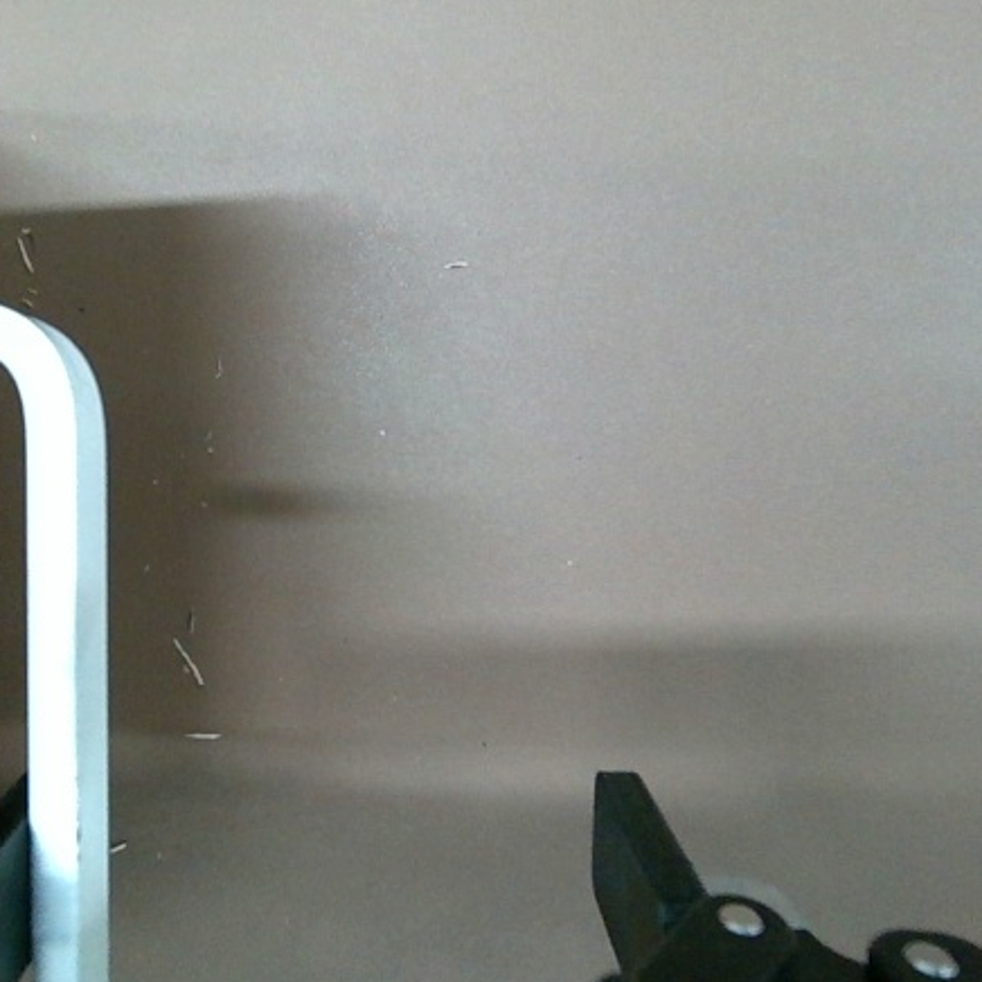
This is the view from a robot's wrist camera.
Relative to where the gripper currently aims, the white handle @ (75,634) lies 35 mm left and 41 mm up.
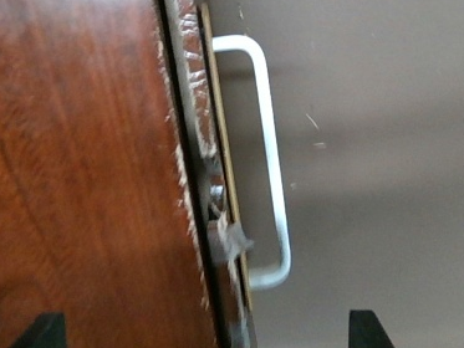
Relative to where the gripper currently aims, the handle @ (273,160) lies 44 mm right and 16 mm up.
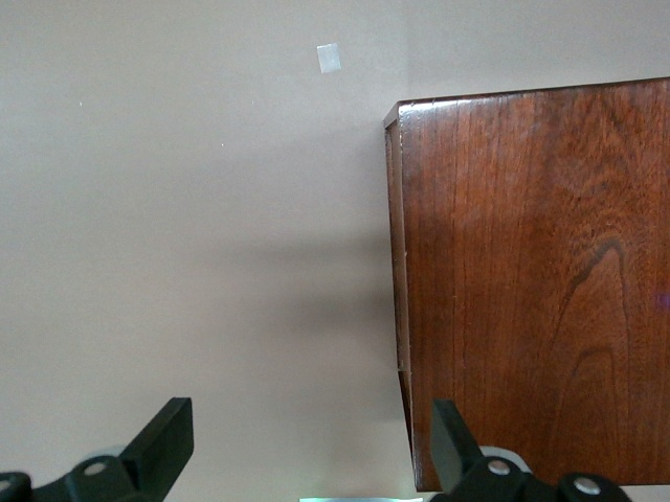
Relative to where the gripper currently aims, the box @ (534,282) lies 164 mm right and 27 mm up.
